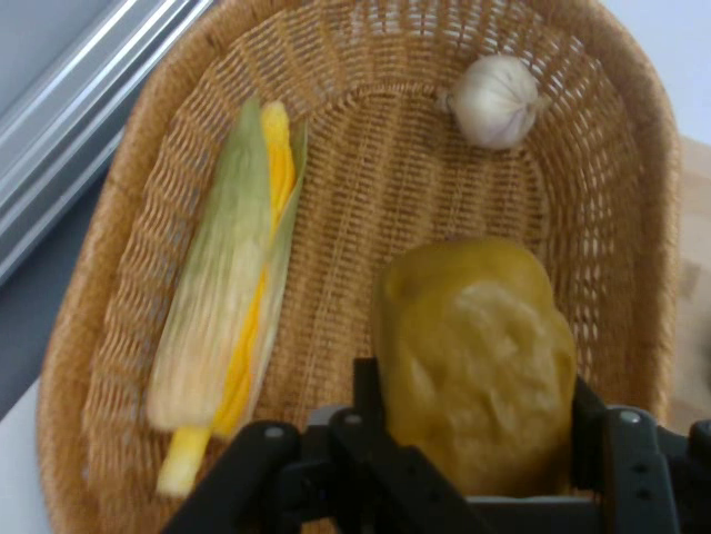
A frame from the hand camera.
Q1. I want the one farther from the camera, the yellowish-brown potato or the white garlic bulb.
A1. The white garlic bulb

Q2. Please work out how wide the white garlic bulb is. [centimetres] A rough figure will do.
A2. 4 centimeters

